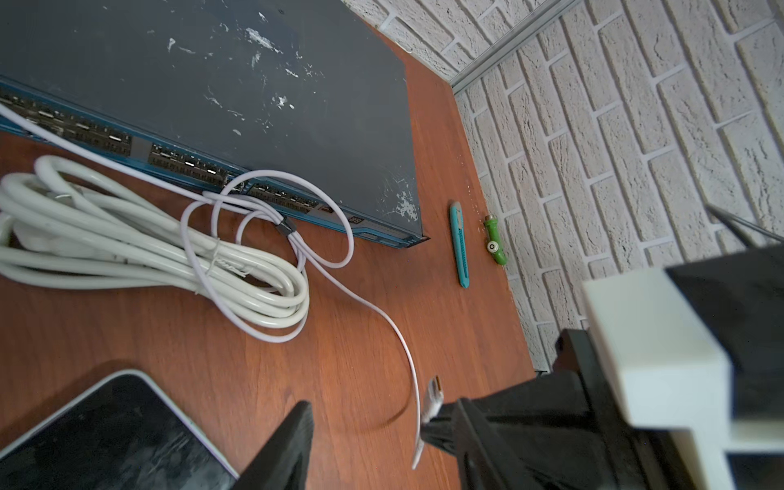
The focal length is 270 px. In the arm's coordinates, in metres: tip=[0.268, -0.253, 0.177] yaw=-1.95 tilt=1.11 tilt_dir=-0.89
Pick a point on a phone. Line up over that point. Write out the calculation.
Phone: at (121, 439)
Spot straight below the gripper: (233, 394)
Offset right in the image ≈ -0.056 m
Offset up in the image ≈ -0.020 m
Image right, in the arm's axes = (cos(yaw), sin(yaw)) = (cos(-1.95), sin(-1.95)) = (-0.370, -0.929)
Image up, in the arm's axes = (-sin(yaw), cos(yaw)) = (0.929, -0.370)
Move = offset right × image right + offset up × image up = -0.056 × (-0.370, -0.929) + (-0.020) × (0.929, -0.370) = (0.002, 0.059) m
Goal = tip + move = (0.268, -0.253) + (0.002, 0.059) = (0.270, -0.194) m
Length of the move = √(0.002² + 0.059²) = 0.059 m
Lined up already (within 0.02 m)? 0.059 ≥ 0.02, so no
